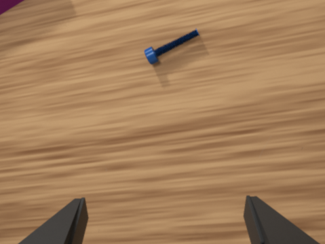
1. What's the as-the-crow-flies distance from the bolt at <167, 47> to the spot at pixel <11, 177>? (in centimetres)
20.9 centimetres
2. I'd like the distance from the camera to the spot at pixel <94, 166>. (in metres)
0.328 metres
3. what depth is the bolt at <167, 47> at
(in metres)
0.306 metres
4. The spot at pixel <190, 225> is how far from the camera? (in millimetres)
303 millimetres
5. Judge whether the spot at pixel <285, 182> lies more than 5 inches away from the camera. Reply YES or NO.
YES
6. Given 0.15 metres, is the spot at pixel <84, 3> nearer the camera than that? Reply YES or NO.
NO
